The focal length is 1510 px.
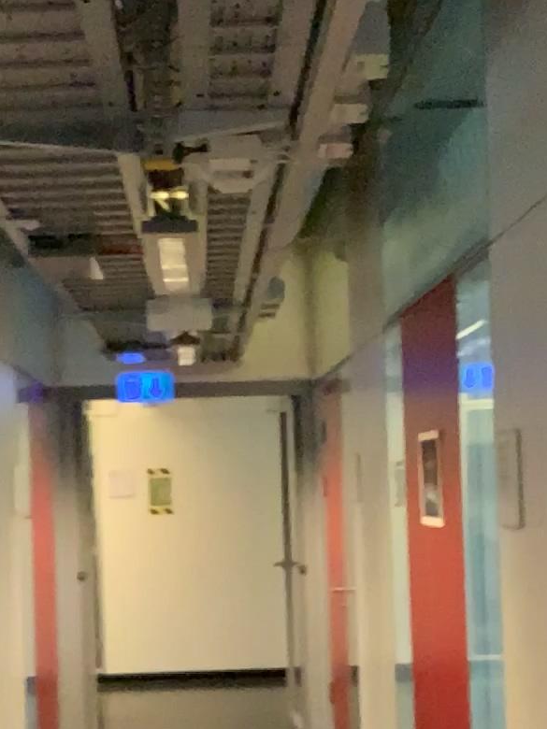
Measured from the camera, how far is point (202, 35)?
2.47 m

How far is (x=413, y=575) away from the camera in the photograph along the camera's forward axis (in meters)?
4.63

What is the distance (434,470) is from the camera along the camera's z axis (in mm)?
4296

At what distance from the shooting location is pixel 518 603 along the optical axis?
10.6 ft

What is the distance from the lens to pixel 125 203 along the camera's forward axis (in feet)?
12.5

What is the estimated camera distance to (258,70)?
2634mm
